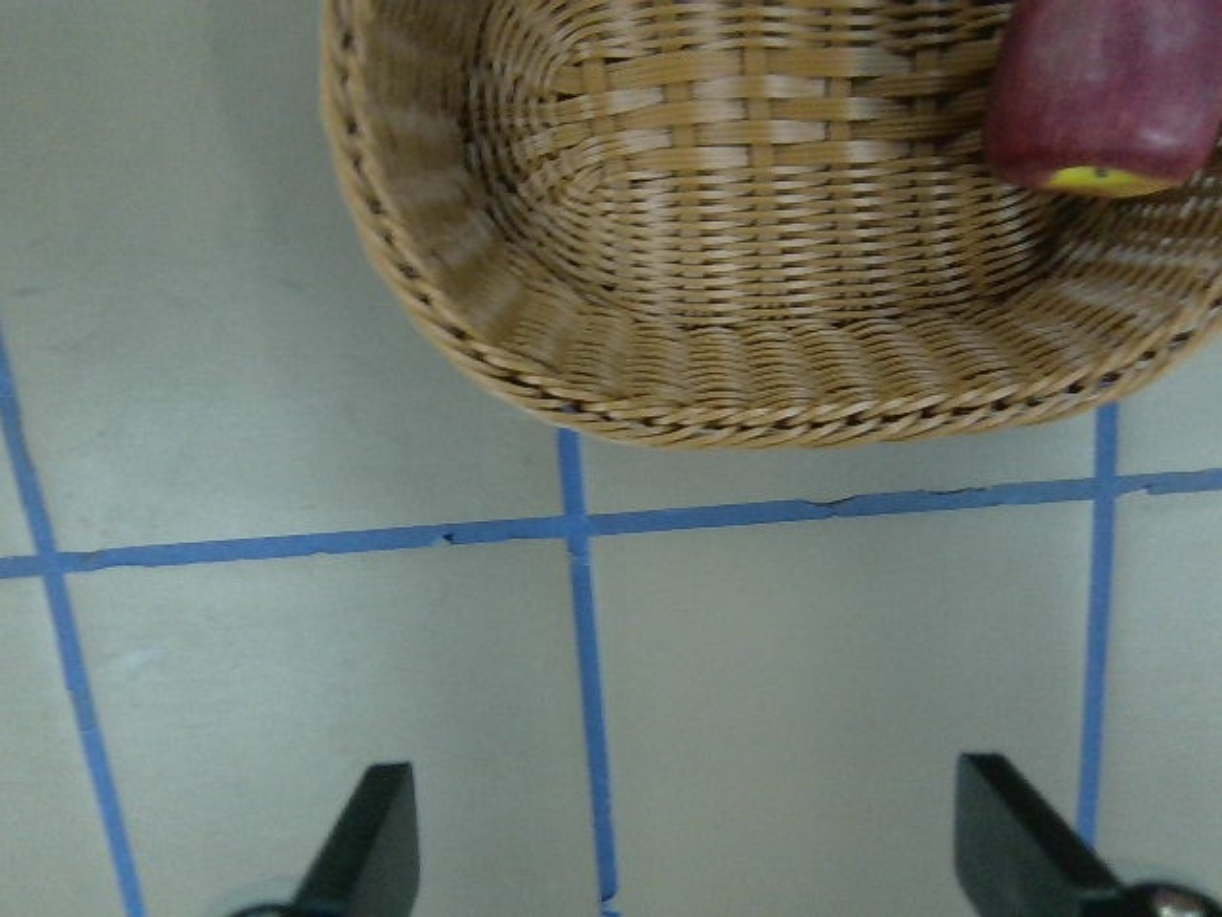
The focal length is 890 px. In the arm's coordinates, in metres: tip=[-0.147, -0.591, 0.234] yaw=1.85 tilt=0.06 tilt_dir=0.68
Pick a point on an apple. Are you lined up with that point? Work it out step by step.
Apple: at (1104, 96)
Spot straight below the gripper: (629, 499)
Offset right in the image ≈ 0.154 m
Offset up in the image ≈ 0.149 m
Image right, in the arm's axes = (cos(yaw), sin(yaw)) = (cos(1.85), sin(1.85)) = (-0.276, 0.961)
Image up, in the arm's axes = (-sin(yaw), cos(yaw)) = (-0.961, -0.276)
Move = offset right × image right + offset up × image up = 0.154 × (-0.276, 0.961) + 0.149 × (-0.961, -0.276) = (-0.186, 0.107) m
Target = tip + move = (-0.147, -0.591) + (-0.186, 0.107) = (-0.333, -0.484) m
Length of the move = √((-0.186)² + 0.107²) = 0.215 m
Lined up (within 0.02 m)? 0.215 ≥ 0.02, so no
